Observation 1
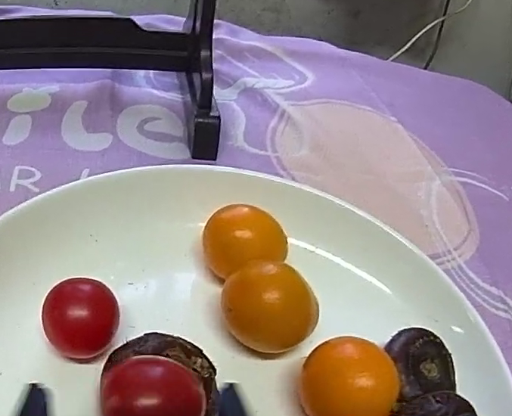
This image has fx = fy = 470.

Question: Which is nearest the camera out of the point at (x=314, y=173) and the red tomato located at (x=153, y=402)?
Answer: red tomato located at (x=153, y=402)

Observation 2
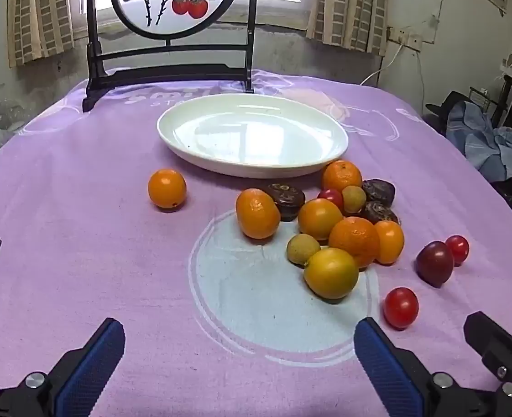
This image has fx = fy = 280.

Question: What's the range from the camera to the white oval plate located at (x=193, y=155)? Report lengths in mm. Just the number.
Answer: 281

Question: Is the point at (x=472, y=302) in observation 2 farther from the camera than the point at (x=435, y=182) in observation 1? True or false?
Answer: False

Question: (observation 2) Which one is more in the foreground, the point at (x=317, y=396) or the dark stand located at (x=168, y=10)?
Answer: point at (x=317, y=396)

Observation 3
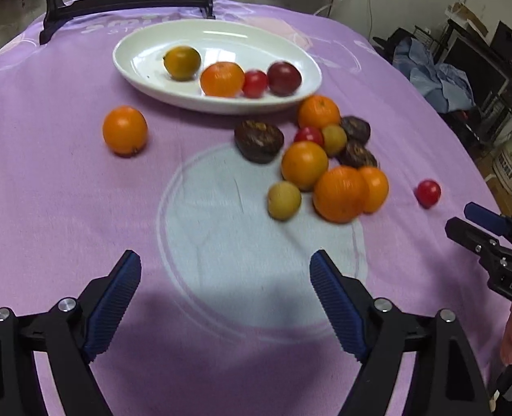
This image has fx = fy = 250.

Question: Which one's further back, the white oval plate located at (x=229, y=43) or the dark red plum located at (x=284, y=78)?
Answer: white oval plate

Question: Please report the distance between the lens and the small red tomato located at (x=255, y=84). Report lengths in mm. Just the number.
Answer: 233

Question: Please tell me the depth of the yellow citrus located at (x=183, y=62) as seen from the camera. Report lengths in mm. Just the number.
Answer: 221

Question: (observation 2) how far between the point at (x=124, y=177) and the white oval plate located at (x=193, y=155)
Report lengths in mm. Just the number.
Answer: 92

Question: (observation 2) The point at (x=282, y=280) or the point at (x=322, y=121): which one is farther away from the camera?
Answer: point at (x=322, y=121)

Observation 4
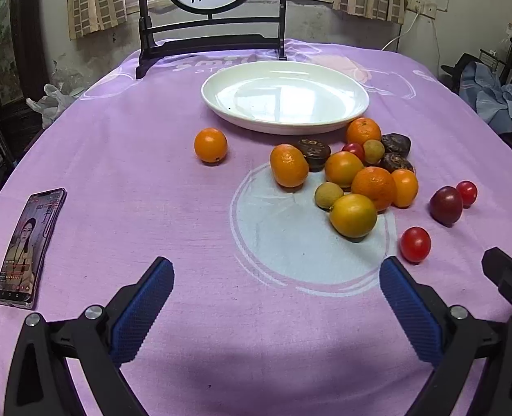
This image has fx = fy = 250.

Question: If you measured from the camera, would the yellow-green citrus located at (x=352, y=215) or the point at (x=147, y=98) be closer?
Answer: yellow-green citrus located at (x=352, y=215)

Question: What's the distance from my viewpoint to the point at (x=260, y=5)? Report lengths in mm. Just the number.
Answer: 879

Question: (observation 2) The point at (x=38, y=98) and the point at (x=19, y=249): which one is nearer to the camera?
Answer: point at (x=19, y=249)

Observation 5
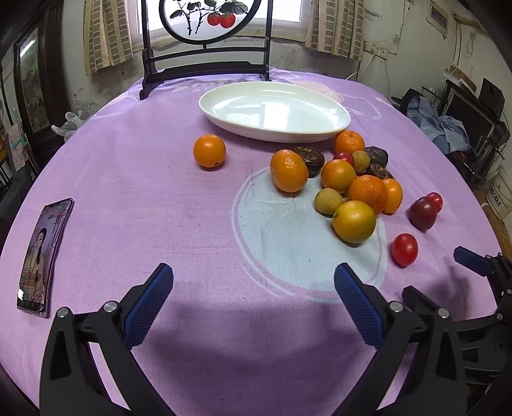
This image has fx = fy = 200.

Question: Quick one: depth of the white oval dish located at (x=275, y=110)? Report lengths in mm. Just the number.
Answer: 320

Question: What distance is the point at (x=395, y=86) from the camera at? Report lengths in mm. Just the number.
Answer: 901

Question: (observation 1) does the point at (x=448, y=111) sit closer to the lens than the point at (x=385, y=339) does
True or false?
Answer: False

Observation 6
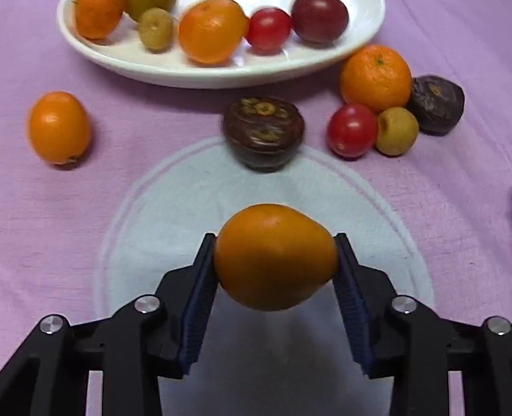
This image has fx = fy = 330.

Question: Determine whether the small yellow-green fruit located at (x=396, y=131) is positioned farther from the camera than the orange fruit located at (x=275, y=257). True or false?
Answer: True

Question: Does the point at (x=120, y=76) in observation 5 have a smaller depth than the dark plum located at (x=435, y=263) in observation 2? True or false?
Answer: False

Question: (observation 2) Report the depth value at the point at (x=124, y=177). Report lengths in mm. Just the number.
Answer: 301

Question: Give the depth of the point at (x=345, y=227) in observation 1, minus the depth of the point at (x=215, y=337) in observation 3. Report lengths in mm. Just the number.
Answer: 103

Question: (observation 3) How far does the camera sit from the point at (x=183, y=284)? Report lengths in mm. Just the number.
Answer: 143

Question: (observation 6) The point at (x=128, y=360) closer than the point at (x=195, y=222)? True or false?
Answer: True

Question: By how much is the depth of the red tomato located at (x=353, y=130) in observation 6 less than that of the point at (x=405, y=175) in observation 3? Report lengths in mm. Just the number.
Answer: 101

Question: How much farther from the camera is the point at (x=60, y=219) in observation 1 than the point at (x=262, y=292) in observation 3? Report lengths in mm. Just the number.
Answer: 40

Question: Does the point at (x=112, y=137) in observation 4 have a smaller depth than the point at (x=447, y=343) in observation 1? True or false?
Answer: False

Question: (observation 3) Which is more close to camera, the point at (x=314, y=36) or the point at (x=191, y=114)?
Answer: point at (x=191, y=114)

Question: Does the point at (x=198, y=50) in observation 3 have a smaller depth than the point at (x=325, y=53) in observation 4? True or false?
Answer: True

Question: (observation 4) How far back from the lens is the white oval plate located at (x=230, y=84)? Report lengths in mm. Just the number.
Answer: 394

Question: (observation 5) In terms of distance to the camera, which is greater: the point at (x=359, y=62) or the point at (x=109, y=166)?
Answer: point at (x=359, y=62)

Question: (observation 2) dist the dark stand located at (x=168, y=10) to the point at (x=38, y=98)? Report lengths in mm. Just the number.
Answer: 1062

